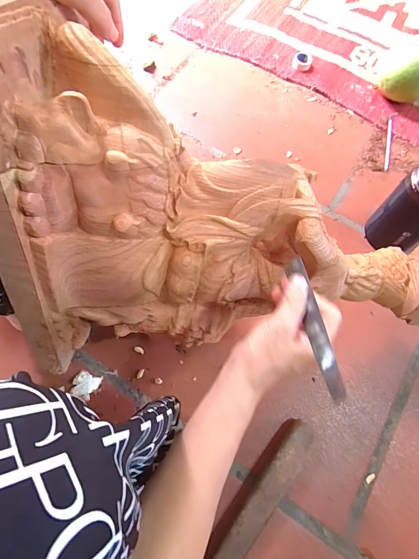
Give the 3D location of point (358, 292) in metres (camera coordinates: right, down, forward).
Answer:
(0.202, 0.017, 0.437)

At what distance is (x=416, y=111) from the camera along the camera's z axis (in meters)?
0.804

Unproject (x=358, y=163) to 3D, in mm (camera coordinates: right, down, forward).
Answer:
(341, -266, 740)

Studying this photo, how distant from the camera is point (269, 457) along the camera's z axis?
0.494 m

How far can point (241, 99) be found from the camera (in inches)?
32.01

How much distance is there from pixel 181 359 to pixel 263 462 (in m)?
0.204

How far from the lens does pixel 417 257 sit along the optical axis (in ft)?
1.475

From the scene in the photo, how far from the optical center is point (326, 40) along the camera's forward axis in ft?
2.939

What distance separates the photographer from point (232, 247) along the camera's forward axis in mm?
354

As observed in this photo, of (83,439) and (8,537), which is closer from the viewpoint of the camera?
(8,537)

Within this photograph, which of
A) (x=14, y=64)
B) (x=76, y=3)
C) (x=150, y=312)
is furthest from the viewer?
(x=150, y=312)

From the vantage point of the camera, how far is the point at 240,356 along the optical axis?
0.965 ft

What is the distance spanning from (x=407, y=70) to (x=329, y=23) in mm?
357

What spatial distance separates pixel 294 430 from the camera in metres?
0.501

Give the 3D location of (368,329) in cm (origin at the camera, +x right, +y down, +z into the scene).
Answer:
(29.4, 9.3, 59.7)

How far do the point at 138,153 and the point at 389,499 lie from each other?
60.2 cm

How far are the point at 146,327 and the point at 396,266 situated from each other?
35.5cm

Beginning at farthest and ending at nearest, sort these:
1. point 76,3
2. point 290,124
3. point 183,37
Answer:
point 183,37 → point 290,124 → point 76,3

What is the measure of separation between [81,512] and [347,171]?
789 millimetres

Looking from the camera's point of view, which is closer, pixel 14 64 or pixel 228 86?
pixel 14 64

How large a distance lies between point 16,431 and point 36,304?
26.9cm

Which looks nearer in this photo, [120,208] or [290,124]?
[120,208]

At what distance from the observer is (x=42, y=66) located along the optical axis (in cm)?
27.0
